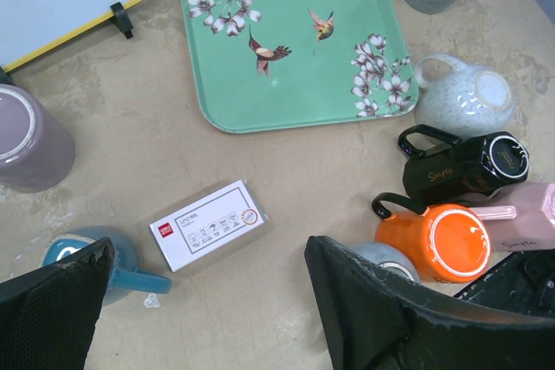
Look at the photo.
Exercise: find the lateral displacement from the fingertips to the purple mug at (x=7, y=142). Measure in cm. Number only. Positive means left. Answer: 19.2
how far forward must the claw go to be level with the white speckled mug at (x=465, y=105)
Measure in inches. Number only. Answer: 10.0
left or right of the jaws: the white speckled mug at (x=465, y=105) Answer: right
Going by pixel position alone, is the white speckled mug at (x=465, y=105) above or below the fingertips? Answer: Above
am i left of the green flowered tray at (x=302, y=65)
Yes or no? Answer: Yes
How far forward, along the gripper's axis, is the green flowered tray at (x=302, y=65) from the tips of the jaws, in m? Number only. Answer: 0.347
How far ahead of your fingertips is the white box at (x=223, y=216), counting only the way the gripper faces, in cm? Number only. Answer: 13.6
